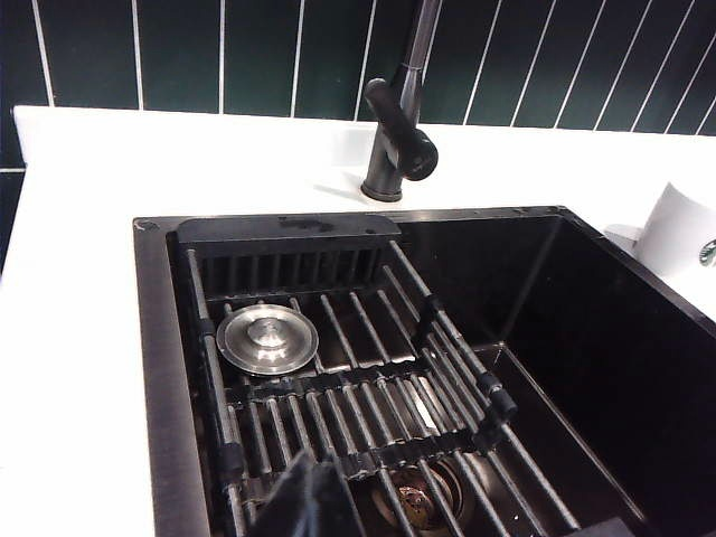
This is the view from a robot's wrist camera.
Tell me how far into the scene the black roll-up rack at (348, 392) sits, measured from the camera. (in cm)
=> 42.0
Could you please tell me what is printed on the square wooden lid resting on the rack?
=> The lid resting on the rack is actually round and metal, and no print can be seen on it.
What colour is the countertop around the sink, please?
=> White
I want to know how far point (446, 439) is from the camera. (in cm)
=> 39.9
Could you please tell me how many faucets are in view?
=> There is one faucet in view.
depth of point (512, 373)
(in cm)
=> 67.0
